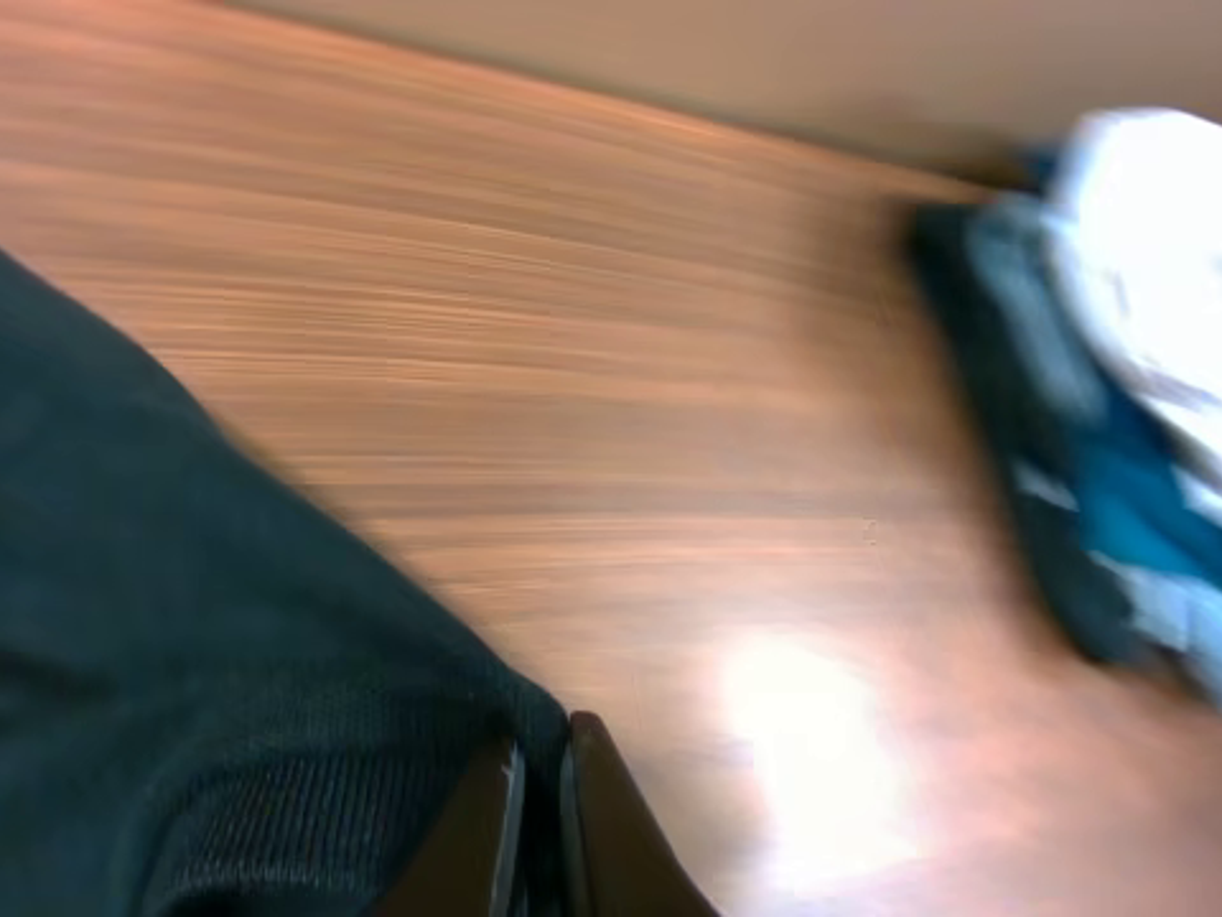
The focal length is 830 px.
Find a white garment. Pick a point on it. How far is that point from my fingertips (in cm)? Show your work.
Where the fingertips would meet: pixel (542, 753), depth ≈ 9.5 cm
White garment: pixel (1220, 327), depth ≈ 35.9 cm
Forward = object depth - fingertip depth = 35.9 - 9.5 = 26.4 cm
Right of the fingertips ≈ 29.6 cm
Down from the fingertips ≈ -9.3 cm
Distance = sqrt(forward^2 + right^2 + down^2) = sqrt(26.4^2 + 29.6^2 + (-9.3)^2) = 40.7 cm
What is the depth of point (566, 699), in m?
0.302
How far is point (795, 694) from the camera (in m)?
0.344
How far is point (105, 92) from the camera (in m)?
0.315
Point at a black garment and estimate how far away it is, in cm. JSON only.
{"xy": [110, 701], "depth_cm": 23.8}
